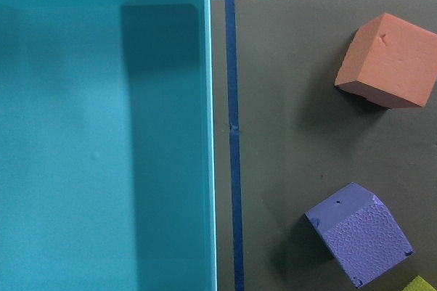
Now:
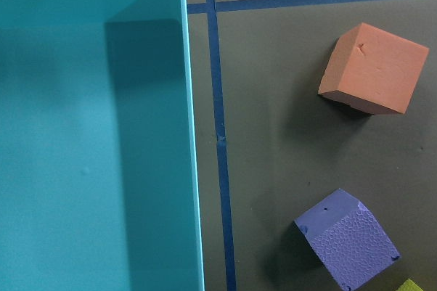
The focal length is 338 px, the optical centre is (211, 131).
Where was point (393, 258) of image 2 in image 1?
[406, 253]
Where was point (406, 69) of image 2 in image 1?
[427, 61]
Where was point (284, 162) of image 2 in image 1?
[297, 154]
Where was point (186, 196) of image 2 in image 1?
[196, 185]
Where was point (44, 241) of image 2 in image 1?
[51, 226]
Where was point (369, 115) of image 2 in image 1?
[385, 108]
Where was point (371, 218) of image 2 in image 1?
[386, 211]
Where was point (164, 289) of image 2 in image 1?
[171, 278]
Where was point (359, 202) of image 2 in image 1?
[374, 196]
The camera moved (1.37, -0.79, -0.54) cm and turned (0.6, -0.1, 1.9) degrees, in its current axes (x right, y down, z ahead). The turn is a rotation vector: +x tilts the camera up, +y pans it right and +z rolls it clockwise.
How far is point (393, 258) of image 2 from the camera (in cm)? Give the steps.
In image 1: (406, 253)
Lens distortion: small
Corrected for the turn = (406, 253) rotated by (-0.6, 0.1, -1.9) degrees = (412, 251)
Shift in x = 412 − 393 = 19 px
Pixels from centre = 412 − 211 = 201 px
Depth = (focal length × move right − pixels from centre × move ahead) ÷ shift = (338 × 1.37 − 201 × (-0.54)) ÷ 19 = (463.06 − (-108.54)) ÷ 19 = 571.6 ÷ 19 = 30.1 cm
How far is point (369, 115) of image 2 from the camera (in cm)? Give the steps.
In image 1: (385, 108)
Lens distortion: small
Corrected for the turn = (385, 108) rotated by (-0.6, 0.1, -1.9) degrees = (385, 106)
Shift in x = 385 − 369 = 16 px
Pixels from centre = 385 − 211 = 174 px
Depth = (focal length × move right − pixels from centre × move ahead) ÷ shift = (338 × 1.37 − 174 × (-0.54)) ÷ 16 = (463.06 − (-93.96)) ÷ 16 = 557.02 ÷ 16 = 34.8 cm
